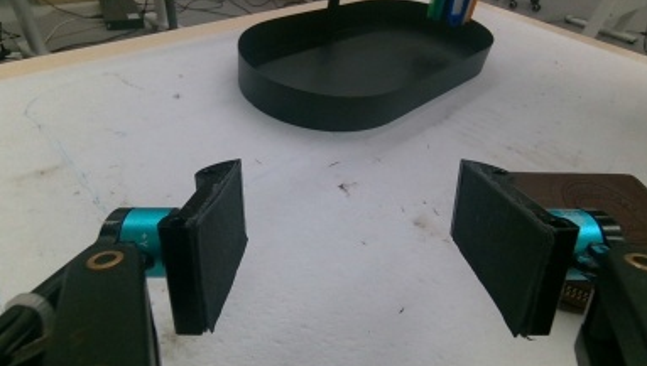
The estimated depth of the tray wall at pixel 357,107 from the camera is 10.4 in.
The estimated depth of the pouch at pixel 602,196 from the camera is 8.5 in.
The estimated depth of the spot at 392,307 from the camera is 6.9 in.
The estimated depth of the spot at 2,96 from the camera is 10.3 in.
